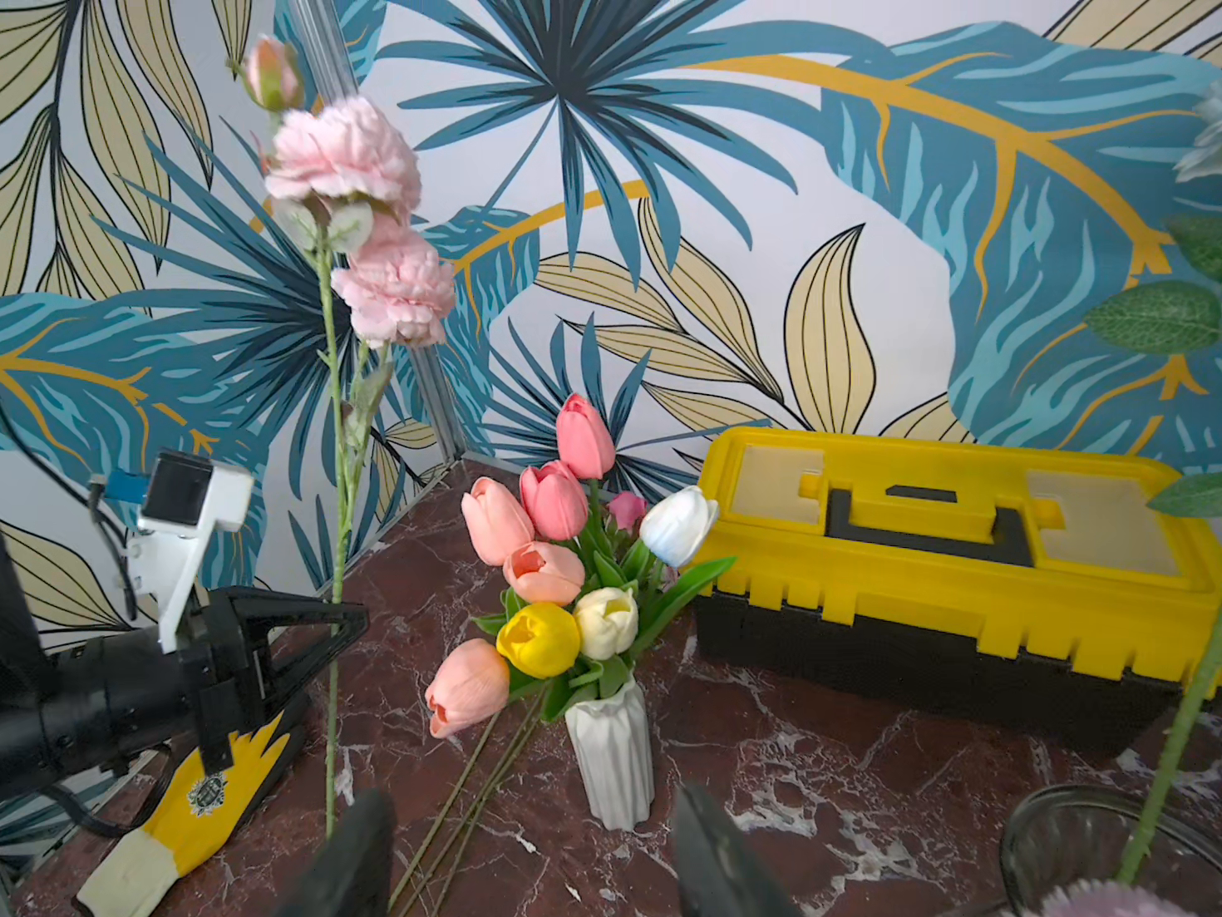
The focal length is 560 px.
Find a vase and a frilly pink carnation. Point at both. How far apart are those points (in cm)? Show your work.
Vase: at (607, 725), depth: about 39.1 cm
Frilly pink carnation: at (341, 154), depth: about 24.7 cm
Gap across the image: about 32.1 cm
Depth gap = 39.1 - 24.7 = 14.4 cm
Total distance = sqrt(gap across the image^2 + depth gap^2) = sqrt(32.1^2 + 14.4^2) = 35.2 cm
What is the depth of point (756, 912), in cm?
6.5
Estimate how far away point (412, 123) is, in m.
0.675
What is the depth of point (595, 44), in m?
0.516
